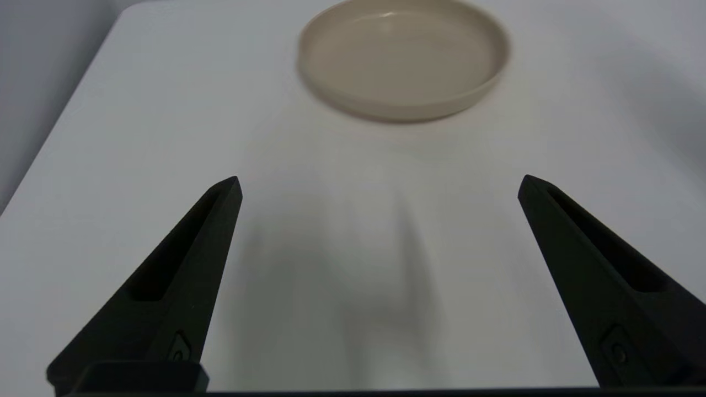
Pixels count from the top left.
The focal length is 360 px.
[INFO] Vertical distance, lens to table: 21.7 cm
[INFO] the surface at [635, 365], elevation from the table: 13.8 cm
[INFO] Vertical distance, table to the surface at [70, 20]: 3.4 cm
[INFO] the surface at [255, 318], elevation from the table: 0.0 cm
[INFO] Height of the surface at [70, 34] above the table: 2.6 cm
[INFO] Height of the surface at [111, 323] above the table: 15.2 cm
